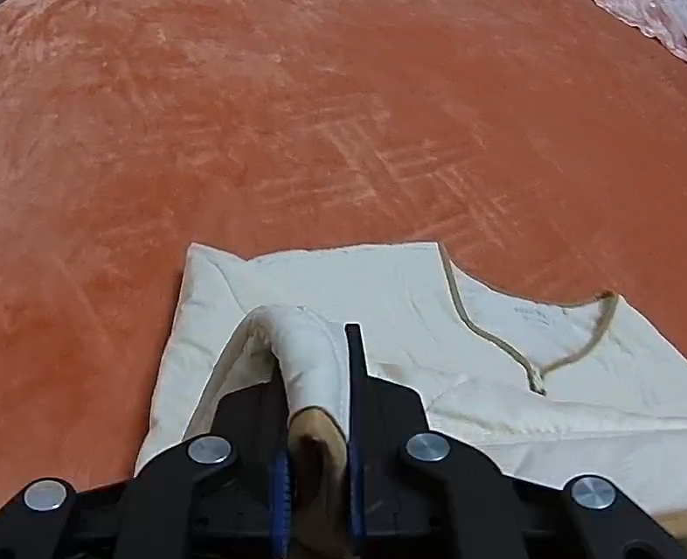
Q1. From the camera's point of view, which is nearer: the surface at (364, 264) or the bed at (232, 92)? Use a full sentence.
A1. In the depth comparison of the surface at (364, 264) and the bed at (232, 92), the closer one is the surface at (364, 264).

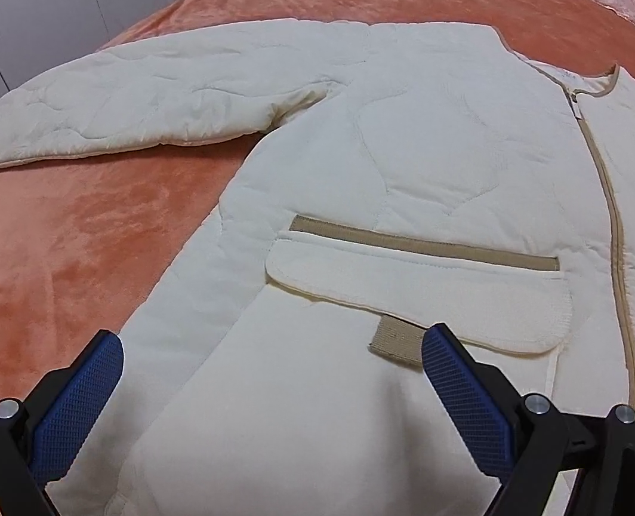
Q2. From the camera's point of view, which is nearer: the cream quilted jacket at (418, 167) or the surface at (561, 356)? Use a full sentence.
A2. In the depth comparison of the cream quilted jacket at (418, 167) and the surface at (561, 356), the closer one is the surface at (561, 356).

